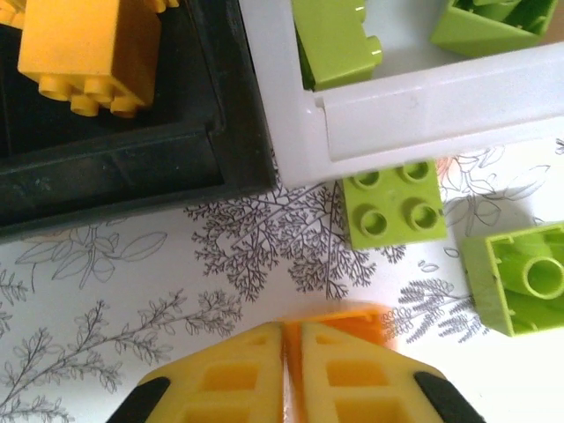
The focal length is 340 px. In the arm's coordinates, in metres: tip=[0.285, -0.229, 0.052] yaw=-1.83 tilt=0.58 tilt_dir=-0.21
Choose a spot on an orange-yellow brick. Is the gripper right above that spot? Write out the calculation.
Orange-yellow brick: at (348, 319)
Where the gripper would land: (294, 314)
Error right in the image ≈ 0.020 m
Error up in the image ≈ -0.002 m
Image right, in the arm's axes = (cos(yaw), sin(yaw)) = (cos(-1.83), sin(-1.83)) = (-0.256, -0.967)
Image up, in the arm's axes = (-sin(yaw), cos(yaw)) = (0.967, -0.256)
Move = error right * image right + error up * image up = 0.020 * (-0.256, -0.967) + (-0.002) * (0.967, -0.256) = (-0.007, -0.019) m
Target = tip + move = (0.285, -0.229) + (-0.007, -0.019) = (0.278, -0.248) m
Length of the move = sqrt((-0.007)^2 + (-0.019)^2) = 0.02025 m
Lined up (within 0.02 m)? 0.02025 >= 0.02, so no
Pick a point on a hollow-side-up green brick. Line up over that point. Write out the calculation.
Hollow-side-up green brick: at (520, 278)
Where the gripper would land: (294, 314)
Error right in the image ≈ 0.072 m
Error up in the image ≈ 0.014 m
Image right, in the arm's axes = (cos(yaw), sin(yaw)) = (cos(-1.83), sin(-1.83)) = (-0.256, -0.967)
Image up, in the arm's axes = (-sin(yaw), cos(yaw)) = (0.967, -0.256)
Move = error right * image right + error up * image up = 0.072 * (-0.256, -0.967) + 0.014 * (0.967, -0.256) = (-0.005, -0.073) m
Target = tip + move = (0.285, -0.229) + (-0.005, -0.073) = (0.280, -0.302) m
Length of the move = sqrt((-0.005)^2 + (-0.073)^2) = 0.073 m
Lined up to begin with (within 0.02 m)? 0.073 >= 0.02, so no
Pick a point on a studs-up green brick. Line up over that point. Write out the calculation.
Studs-up green brick: at (394, 204)
Where the gripper would land: (294, 314)
Error right in the image ≈ 0.034 m
Error up in the image ≈ 0.038 m
Image right, in the arm's axes = (cos(yaw), sin(yaw)) = (cos(-1.83), sin(-1.83)) = (-0.256, -0.967)
Image up, in the arm's axes = (-sin(yaw), cos(yaw)) = (0.967, -0.256)
Move = error right * image right + error up * image up = 0.034 * (-0.256, -0.967) + 0.038 * (0.967, -0.256) = (0.028, -0.043) m
Target = tip + move = (0.285, -0.229) + (0.028, -0.043) = (0.313, -0.272) m
Length of the move = sqrt(0.028^2 + (-0.043)^2) = 0.051 m
Lined up to begin with (within 0.02 m)? 0.051 >= 0.02, so no
